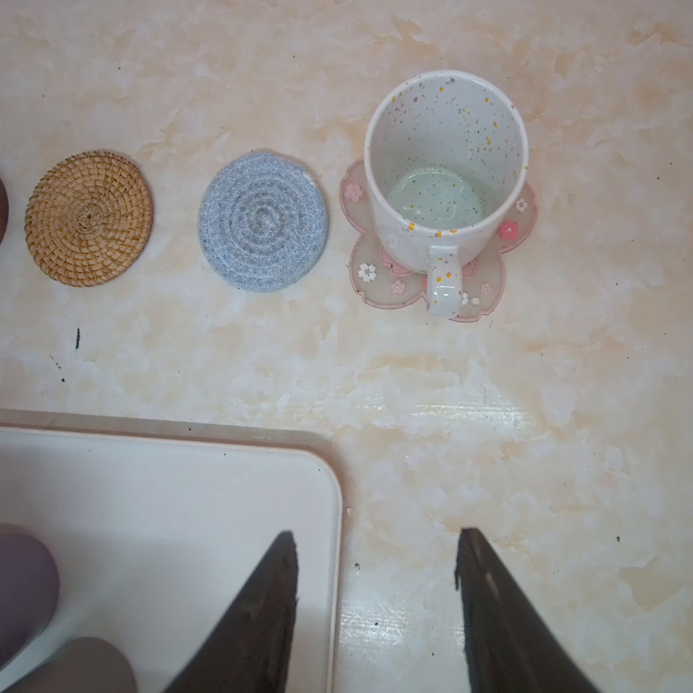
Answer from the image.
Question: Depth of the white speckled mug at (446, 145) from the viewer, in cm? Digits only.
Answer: 27.2

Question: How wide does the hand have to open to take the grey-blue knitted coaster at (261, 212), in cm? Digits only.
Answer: 10.8

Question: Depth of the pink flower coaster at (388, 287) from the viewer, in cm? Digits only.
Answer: 30.3

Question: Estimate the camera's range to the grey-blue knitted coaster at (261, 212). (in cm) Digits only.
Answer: 31.0

